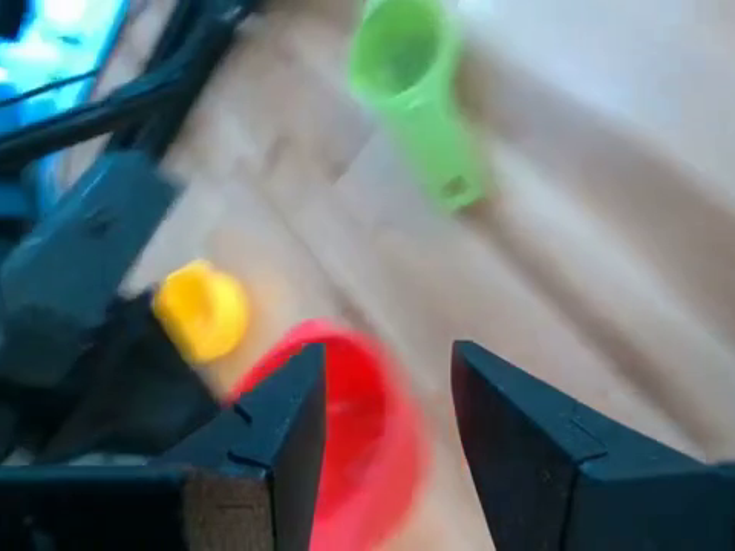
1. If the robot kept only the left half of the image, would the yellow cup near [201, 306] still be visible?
yes
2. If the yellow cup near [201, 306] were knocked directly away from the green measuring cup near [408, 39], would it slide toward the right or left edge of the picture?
left
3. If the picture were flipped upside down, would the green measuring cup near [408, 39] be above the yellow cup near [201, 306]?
no
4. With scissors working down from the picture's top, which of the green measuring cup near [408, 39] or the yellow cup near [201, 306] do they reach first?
the green measuring cup
